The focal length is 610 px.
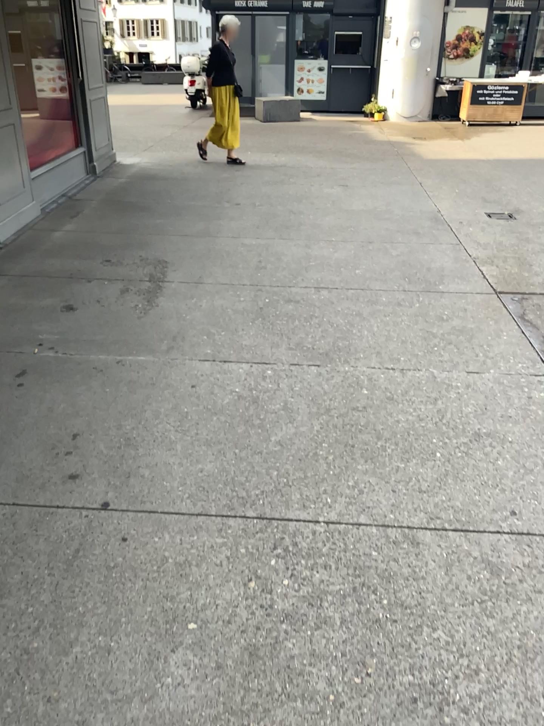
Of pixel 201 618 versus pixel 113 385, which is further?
pixel 113 385

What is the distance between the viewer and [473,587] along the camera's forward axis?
1800mm

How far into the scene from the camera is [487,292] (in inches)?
157

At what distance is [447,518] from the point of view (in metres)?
2.06

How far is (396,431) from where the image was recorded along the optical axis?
2.53 metres

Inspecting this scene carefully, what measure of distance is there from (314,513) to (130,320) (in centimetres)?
185

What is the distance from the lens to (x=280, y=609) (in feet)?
5.64

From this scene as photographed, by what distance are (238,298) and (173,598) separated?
2.33m

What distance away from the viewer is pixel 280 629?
166cm

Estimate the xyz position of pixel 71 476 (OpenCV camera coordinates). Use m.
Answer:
(-0.73, 0.45, 2.23)

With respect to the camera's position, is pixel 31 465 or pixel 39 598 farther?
pixel 31 465

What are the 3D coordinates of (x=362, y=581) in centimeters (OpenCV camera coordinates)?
(27, 67, 181)

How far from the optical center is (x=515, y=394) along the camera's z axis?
9.21 ft

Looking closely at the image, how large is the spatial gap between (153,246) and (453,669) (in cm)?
383

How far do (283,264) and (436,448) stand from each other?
232 centimetres

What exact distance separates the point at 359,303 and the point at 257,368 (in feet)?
3.46

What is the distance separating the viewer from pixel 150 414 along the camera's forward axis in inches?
103

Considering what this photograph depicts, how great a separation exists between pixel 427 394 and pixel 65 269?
8.88 feet

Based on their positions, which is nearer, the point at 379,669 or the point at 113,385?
the point at 379,669

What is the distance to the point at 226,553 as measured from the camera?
6.25 feet

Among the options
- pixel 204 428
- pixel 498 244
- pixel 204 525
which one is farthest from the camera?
pixel 498 244

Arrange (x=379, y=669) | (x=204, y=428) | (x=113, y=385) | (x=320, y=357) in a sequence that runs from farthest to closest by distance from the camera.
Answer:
1. (x=320, y=357)
2. (x=113, y=385)
3. (x=204, y=428)
4. (x=379, y=669)

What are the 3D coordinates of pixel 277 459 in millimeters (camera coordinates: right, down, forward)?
(26, 403, 2350)
